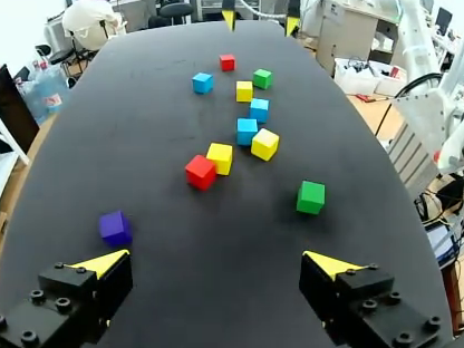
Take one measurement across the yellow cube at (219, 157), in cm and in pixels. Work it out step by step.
True size ≈ 4.1 cm
Edge pixels: (217, 173), (221, 144)
Size in the image = √((221 - 217)² + (173 - 144)²) = 29 px
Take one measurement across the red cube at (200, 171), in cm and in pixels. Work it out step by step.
True size ≈ 4.0 cm
Edge pixels: (192, 185), (209, 159)
Size in the image = √((209 - 192)² + (185 - 159)²) = 31 px
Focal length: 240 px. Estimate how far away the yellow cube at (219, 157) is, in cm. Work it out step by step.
Depth = focal length × true size / size in the image = 240 × 4.1 / 29 = 33.9 cm
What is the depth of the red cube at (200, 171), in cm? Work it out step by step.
Depth = focal length × true size / size in the image = 240 × 4.0 / 31 = 31.0 cm
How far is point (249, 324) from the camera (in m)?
0.21
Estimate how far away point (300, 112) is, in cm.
42.4
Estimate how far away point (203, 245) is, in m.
0.27
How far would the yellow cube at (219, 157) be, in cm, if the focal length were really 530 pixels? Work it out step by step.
Depth = focal length × true size / size in the image = 530 × 4.1 / 29 = 74.9 cm
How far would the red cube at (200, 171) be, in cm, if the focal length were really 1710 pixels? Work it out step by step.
Depth = focal length × true size / size in the image = 1710 × 4.0 / 31 = 220.6 cm
